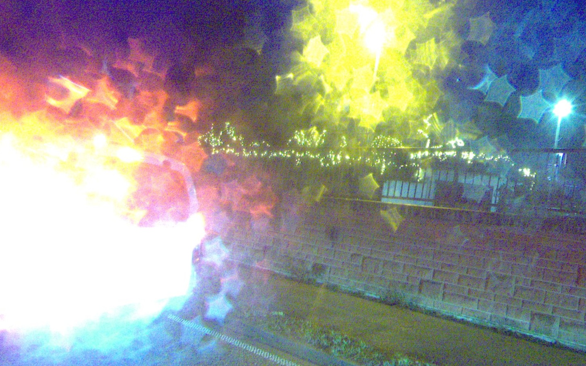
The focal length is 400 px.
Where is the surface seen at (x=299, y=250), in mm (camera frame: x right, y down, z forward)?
(149, 1332, 8169)

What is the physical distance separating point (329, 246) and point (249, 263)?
2.07 metres

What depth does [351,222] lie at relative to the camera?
24.6 feet

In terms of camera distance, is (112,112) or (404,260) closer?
(112,112)

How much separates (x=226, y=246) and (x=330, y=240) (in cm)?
280

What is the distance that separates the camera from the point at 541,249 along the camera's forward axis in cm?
551

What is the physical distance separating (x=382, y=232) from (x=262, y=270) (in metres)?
2.88

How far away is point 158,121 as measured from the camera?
37.0 m

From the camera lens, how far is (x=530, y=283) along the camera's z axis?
18.0ft

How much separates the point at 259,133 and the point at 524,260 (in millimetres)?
17889

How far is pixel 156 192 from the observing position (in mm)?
3876

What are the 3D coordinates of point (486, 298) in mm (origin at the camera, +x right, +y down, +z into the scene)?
(2977, 1708, 5846)

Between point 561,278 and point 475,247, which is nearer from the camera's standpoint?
point 561,278

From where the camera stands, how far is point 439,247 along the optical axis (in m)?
6.43

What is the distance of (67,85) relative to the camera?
130 inches

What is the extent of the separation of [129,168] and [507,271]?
5.27 m

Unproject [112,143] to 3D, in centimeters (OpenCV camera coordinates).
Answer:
(-152, -31, 362)

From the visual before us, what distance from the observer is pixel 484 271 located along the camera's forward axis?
593 centimetres

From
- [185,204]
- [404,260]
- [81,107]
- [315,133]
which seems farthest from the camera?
[315,133]

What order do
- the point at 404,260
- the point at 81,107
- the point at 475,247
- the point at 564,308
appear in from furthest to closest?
the point at 404,260 → the point at 475,247 → the point at 564,308 → the point at 81,107

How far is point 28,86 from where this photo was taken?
10.8 feet

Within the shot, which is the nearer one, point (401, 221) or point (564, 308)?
point (564, 308)

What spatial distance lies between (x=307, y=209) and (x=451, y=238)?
9.77 feet
